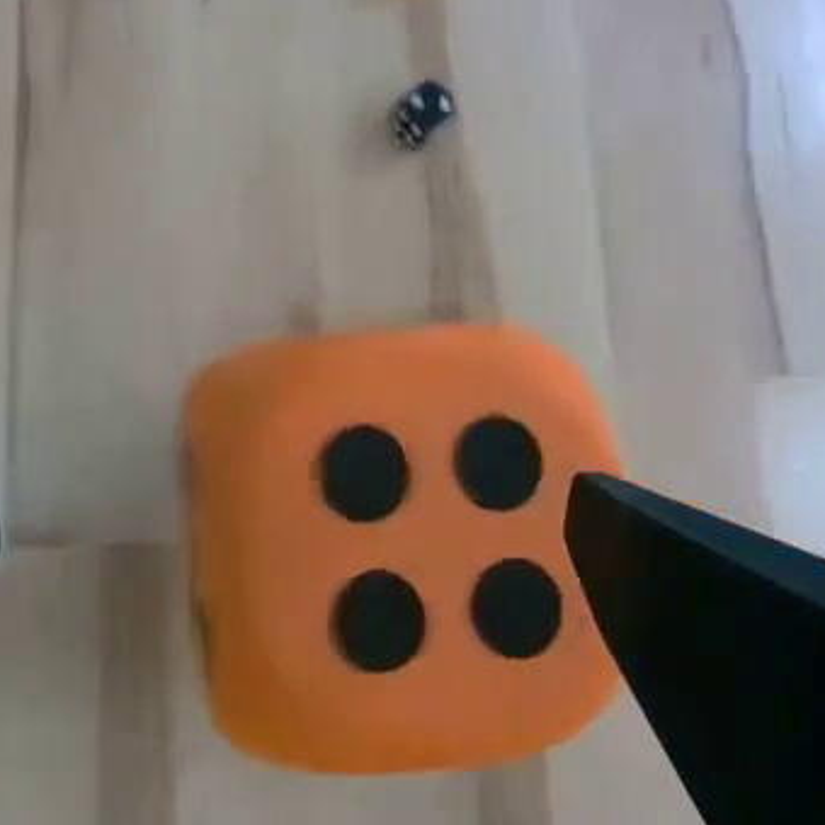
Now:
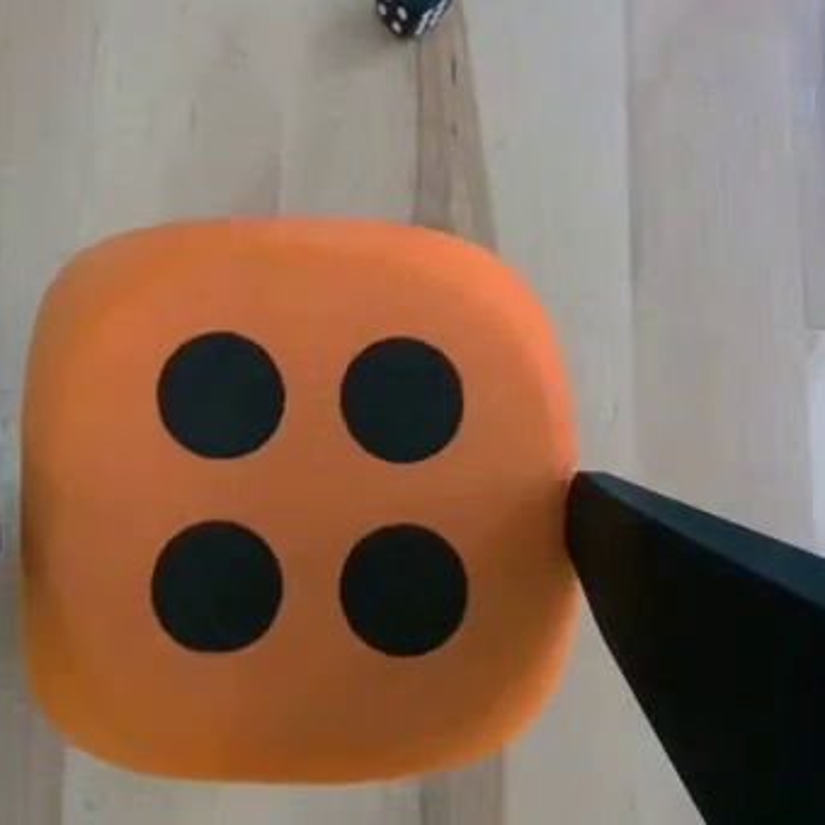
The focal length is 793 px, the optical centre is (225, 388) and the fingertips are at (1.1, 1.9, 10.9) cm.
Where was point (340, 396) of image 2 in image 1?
[452, 465]
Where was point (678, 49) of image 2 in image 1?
[627, 158]
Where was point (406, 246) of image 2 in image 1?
[484, 343]
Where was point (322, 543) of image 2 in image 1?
[452, 579]
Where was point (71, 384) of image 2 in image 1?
[249, 471]
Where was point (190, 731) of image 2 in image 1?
[368, 736]
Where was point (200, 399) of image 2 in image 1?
[348, 477]
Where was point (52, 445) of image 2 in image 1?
[239, 523]
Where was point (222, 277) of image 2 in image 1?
[352, 381]
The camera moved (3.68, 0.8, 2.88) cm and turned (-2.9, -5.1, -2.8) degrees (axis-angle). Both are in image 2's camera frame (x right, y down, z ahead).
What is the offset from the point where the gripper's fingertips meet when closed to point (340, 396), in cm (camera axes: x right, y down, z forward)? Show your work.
Match in image 1: (452, 465)
Lens distortion: small
With the camera's turn undone = (452, 465) rotated by (2.9, 5.1, 2.8) degrees = (526, 439)
Parallax in x = 526 − 340 = 186 px
Pixels from centre = 526 − 225 = 301 px
Depth = (focal length × move right − pixels from centre × move ahead) / parallax = (793 × 3.68 − 301 × 2.88) / 186 = (2918.24 − 866.88) / 186 = 2051.36 / 186 = 11.0 cm
Right of the camera = (x − centre x) × depth / focal length = (340 − 225) × 11.0 / 793 = 1.6 cm
Down from the camera = (y − centre y) × depth / focal length = (396 − 388) × 11.0 / 793 = 0.1 cm
From the fingertips = (right, down, depth) − fingertips = (1.6, 0.1, 11.0) − (1.1, 1.9, 10.9) = (0.5, -1.8, 0.1) cm
Would closing now pinch that exact spot? maybe
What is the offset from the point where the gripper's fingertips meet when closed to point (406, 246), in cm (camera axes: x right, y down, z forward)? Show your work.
Match in image 1: (484, 343)
Lens distortion: small
With the camera's turn undone = (484, 343) rotated by (2.9, 5.1, 2.8) degrees = (569, 315)
Parallax in x = 569 − 406 = 163 px
Pixels from centre = 569 − 225 = 344 px
Depth = (focal length × move right − pixels from centre × move ahead) / parallax = (793 × 3.68 − 344 × 2.88) / 163 = (2918.24 − 990.72) / 163 = 1927.52 / 163 = 11.8 cm
Right of the camera = (x − centre x) × depth / focal length = (406 − 225) × 11.8 / 793 = 2.7 cm
Down from the camera = (y − centre y) × depth / focal length = (246 − 388) × 11.8 / 793 = -2.1 cm
From the fingertips = (right, down, depth) − fingertips = (2.7, -2.1, 11.8) − (1.1, 1.9, 10.9) = (1.6, -4.0, 0.9) cm
Would closing now pinch that exact spot? no
